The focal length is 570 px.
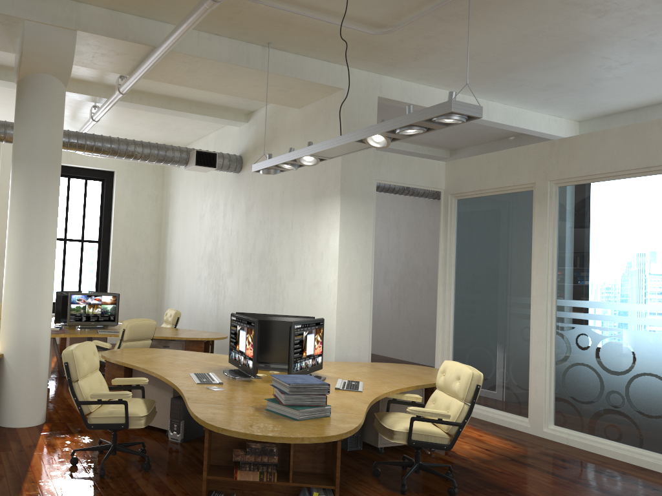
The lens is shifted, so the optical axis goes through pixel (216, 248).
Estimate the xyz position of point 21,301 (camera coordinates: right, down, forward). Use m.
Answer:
(-2.02, 0.55, 5.95)

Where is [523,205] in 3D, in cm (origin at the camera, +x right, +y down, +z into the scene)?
(376, -53, 700)

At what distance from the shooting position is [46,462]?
4.90 meters

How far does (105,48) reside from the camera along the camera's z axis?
6.42 meters

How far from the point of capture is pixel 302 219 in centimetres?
808

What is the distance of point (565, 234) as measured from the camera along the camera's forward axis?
21.3 ft

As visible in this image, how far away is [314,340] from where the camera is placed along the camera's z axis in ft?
17.8

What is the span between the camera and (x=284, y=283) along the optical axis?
8.41 meters

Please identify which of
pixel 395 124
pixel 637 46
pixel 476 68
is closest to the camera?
pixel 395 124

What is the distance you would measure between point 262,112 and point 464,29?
146 inches

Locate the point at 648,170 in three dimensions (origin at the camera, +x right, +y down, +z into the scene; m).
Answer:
(4.30, -0.77, 5.72)

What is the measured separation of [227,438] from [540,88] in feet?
22.5

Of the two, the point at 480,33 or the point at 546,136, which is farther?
the point at 546,136

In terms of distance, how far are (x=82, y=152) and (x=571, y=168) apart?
6543mm

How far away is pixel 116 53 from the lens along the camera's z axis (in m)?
6.56

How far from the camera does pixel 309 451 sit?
3.84 meters

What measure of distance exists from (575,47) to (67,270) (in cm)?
1725

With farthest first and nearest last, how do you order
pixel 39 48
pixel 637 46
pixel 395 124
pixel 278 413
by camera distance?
1. pixel 637 46
2. pixel 39 48
3. pixel 395 124
4. pixel 278 413

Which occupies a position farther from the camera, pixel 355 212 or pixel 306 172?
pixel 306 172

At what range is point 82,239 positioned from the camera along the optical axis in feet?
43.0

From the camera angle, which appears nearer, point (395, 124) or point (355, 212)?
point (395, 124)

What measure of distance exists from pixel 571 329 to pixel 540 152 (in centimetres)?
208

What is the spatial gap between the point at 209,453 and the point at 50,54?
4.34 meters
